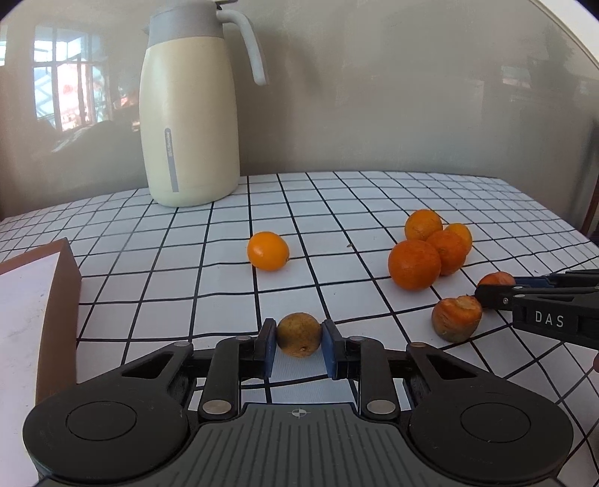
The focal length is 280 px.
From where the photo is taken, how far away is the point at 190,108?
27.0 cm

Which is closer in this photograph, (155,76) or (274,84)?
(155,76)

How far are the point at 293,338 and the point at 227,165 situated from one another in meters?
0.275

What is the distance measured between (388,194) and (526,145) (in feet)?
1.763

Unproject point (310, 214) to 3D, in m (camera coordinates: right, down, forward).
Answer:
(0.013, -0.051, 0.320)

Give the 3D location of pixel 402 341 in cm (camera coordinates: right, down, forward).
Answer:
(6.8, 5.5, 17.0)

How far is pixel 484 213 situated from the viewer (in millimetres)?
349

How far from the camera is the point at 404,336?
0.571ft

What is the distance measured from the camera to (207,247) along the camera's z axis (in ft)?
0.853

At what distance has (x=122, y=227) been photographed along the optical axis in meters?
0.295

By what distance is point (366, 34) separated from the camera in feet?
1.171

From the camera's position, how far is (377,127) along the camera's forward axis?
17.94 inches

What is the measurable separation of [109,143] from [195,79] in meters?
0.250

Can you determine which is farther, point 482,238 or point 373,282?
point 482,238

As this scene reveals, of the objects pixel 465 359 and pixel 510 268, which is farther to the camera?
pixel 510 268

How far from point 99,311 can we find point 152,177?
0.199m

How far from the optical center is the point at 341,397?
5.48 inches

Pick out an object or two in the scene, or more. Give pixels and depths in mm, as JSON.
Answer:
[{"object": "brownish fruit", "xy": [298, 334], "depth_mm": 131}]
